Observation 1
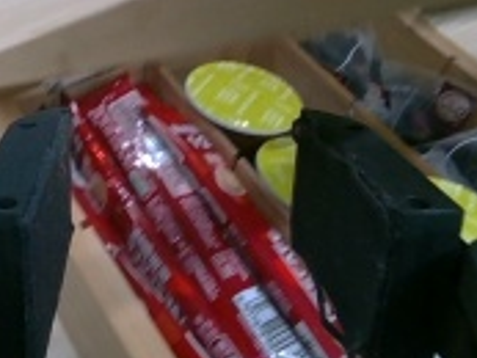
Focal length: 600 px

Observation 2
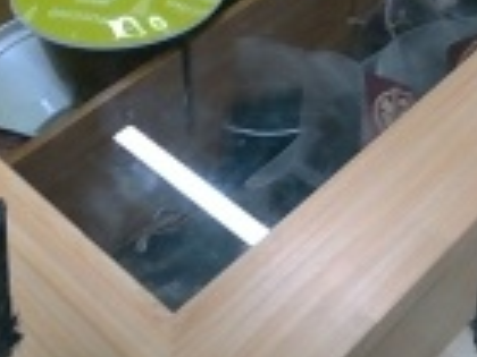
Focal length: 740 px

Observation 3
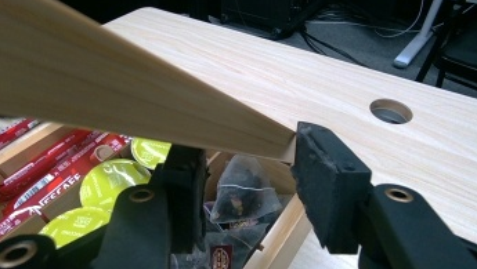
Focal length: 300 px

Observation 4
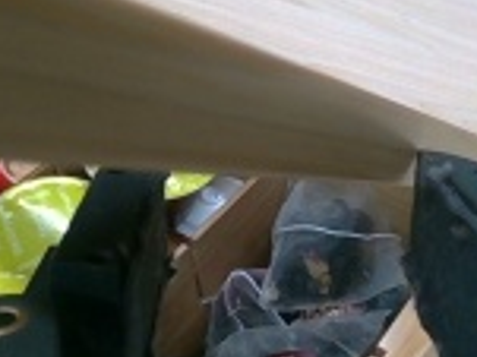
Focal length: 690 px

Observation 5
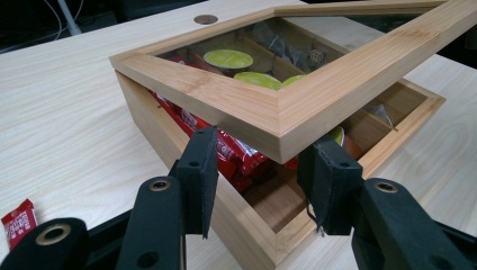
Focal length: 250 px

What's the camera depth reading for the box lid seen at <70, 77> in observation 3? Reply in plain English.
Around 4.2 cm.
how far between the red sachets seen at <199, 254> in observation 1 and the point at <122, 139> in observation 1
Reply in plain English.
Roughly 5.8 cm.
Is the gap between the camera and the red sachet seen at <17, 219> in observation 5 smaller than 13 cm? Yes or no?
No.
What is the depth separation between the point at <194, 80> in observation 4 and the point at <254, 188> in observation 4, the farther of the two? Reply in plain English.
by 17.4 cm
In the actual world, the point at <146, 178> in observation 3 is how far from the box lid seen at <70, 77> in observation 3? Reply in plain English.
Close to 19.8 cm.
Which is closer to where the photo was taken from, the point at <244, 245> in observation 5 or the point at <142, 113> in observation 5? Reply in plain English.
the point at <244, 245> in observation 5
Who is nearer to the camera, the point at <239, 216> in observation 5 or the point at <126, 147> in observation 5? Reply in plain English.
The point at <239, 216> in observation 5 is nearer.
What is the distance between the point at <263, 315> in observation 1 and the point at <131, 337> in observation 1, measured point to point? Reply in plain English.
Around 4.9 cm.
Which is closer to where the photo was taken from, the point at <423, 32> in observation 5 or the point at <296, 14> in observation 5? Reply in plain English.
The point at <423, 32> in observation 5, by the look of it.
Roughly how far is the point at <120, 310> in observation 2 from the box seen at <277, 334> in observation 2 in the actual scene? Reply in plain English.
approx 2.5 cm
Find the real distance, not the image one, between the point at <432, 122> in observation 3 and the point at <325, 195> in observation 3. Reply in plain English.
Close to 36.5 cm.
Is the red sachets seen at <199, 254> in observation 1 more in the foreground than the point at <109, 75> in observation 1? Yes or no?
Yes.
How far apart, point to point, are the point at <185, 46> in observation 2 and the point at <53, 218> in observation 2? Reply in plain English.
I'd say 6.5 cm.
